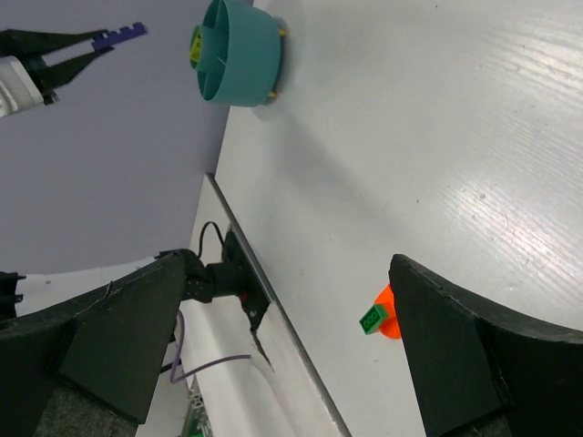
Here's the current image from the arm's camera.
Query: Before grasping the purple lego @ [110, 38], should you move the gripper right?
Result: No.
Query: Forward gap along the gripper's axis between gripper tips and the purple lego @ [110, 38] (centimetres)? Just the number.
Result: 33.9
